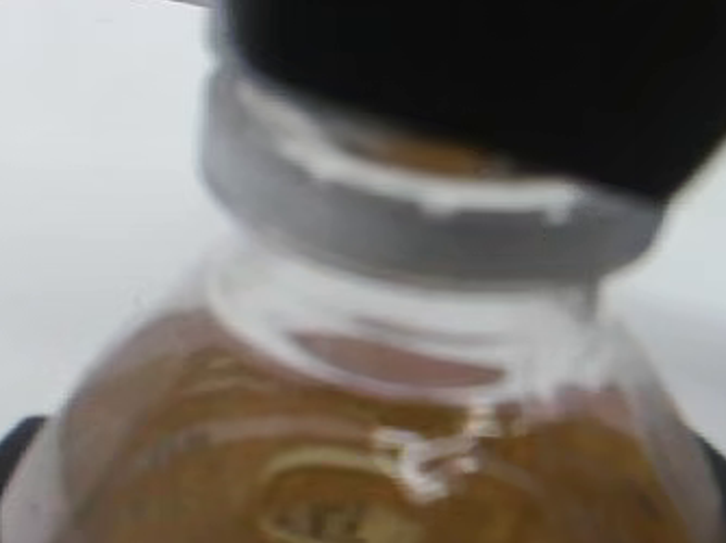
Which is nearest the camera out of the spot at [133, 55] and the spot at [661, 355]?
In this photo, of the spot at [133, 55] and the spot at [661, 355], the one closer to the camera is the spot at [661, 355].
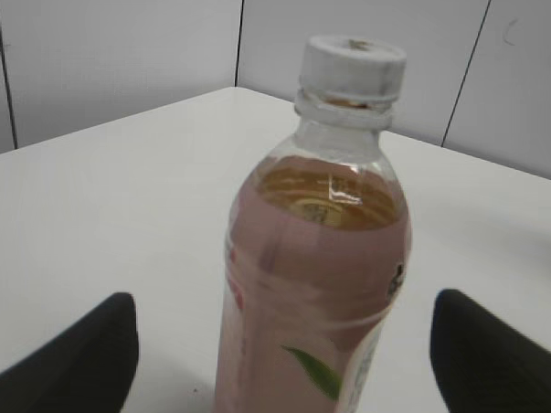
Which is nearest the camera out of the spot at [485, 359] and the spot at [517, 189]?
In this photo, of the spot at [485, 359] and the spot at [517, 189], the one closer to the camera is the spot at [485, 359].
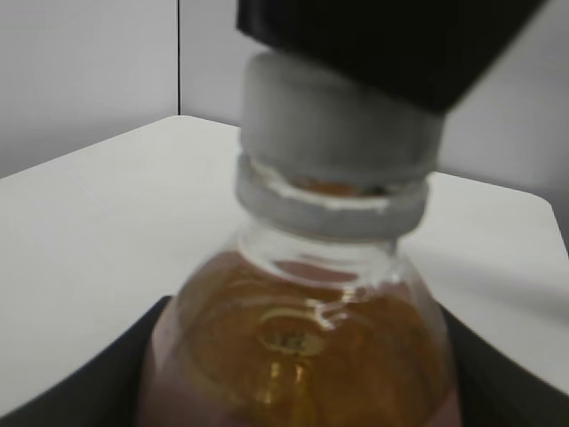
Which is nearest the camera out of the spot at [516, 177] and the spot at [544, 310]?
In this photo, of the spot at [516, 177] and the spot at [544, 310], the one closer to the camera is the spot at [544, 310].
